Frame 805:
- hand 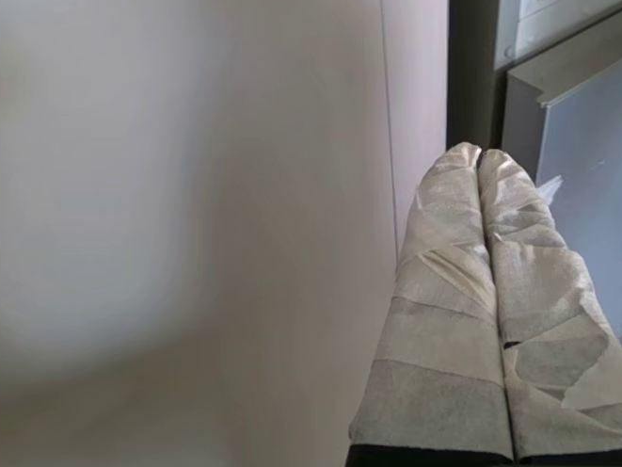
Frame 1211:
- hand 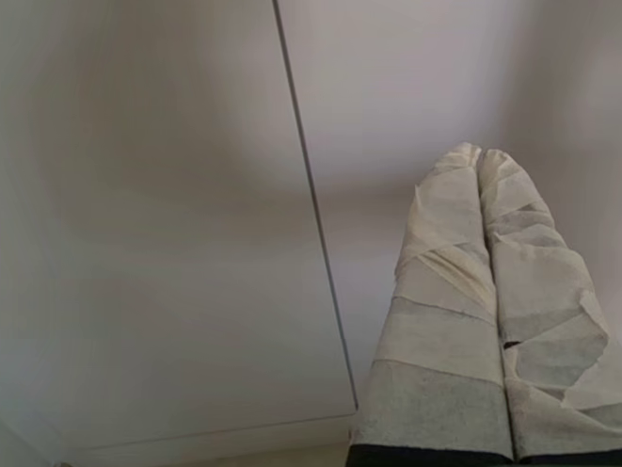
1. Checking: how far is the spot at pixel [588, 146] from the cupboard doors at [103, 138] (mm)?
roughly 483 millimetres
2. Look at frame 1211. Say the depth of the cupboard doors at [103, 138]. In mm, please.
roughly 595 millimetres
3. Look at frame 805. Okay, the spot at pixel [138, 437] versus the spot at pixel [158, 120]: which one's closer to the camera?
the spot at pixel [158, 120]
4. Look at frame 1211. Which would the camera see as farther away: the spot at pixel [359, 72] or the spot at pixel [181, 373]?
the spot at pixel [181, 373]
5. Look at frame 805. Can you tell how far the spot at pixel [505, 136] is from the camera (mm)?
roughly 558 millimetres
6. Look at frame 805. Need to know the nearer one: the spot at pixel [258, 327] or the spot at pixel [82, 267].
the spot at pixel [82, 267]
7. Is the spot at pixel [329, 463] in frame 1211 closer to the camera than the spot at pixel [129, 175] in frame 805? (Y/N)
N
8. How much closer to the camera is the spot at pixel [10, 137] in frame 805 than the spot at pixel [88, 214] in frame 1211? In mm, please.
314 millimetres
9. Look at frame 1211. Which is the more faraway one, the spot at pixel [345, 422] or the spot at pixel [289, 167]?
the spot at pixel [345, 422]
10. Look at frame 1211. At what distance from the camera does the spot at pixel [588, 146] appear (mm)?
roughly 617 millimetres
